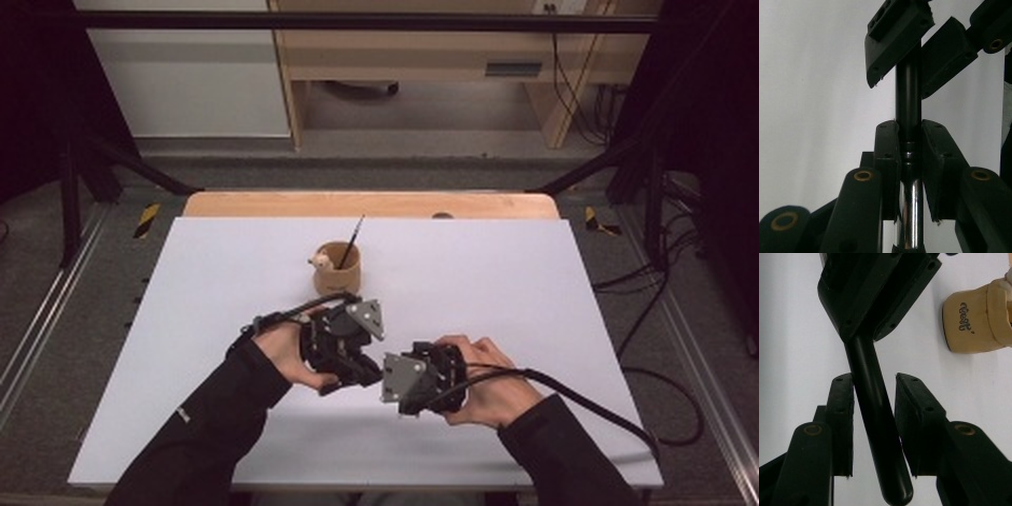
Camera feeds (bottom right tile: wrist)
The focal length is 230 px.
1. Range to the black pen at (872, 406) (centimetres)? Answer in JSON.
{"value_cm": 8.6}
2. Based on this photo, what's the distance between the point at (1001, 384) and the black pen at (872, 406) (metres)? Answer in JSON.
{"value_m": 0.347}
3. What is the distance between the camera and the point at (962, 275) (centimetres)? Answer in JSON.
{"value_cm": 35.4}
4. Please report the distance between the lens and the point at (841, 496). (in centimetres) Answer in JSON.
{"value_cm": 19.7}
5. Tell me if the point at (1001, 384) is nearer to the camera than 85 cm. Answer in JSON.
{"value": true}
